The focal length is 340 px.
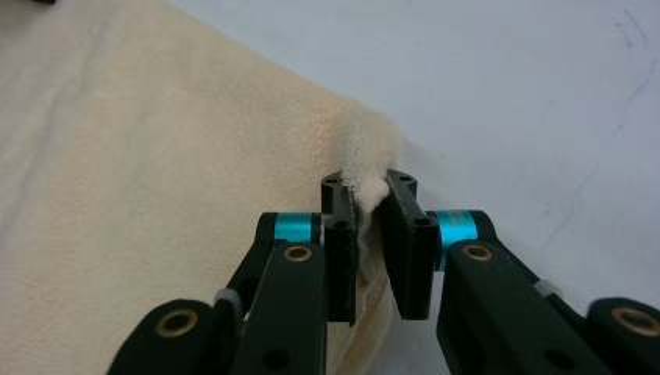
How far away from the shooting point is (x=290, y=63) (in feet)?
0.56

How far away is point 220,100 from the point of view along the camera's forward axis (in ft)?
0.54

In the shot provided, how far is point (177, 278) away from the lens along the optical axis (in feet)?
0.43

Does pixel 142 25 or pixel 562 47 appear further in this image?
pixel 142 25

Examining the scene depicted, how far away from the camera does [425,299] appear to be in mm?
80

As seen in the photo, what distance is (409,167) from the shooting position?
0.402 ft

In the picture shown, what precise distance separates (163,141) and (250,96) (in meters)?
0.05

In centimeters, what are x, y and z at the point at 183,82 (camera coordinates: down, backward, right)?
(-5.6, -17.8, -7.7)

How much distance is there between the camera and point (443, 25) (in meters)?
0.16

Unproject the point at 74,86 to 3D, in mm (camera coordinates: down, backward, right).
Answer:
(-60, -202, -153)

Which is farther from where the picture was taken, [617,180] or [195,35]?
[195,35]

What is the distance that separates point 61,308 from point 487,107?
18.9 centimetres

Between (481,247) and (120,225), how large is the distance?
14.8cm

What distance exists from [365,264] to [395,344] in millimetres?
24

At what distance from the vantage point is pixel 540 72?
132 millimetres

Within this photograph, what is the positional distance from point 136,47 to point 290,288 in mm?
206

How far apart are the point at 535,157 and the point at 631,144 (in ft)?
0.09

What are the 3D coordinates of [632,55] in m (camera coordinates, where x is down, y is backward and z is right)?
(-0.049, -0.125, 0.113)

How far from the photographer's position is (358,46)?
0.536ft

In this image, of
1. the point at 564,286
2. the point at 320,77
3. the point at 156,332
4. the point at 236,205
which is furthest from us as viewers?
the point at 320,77

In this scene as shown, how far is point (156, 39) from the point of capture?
7.86 inches

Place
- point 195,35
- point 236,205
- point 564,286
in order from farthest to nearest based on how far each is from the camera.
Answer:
point 195,35 > point 236,205 > point 564,286

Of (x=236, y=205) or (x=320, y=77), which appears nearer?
(x=236, y=205)
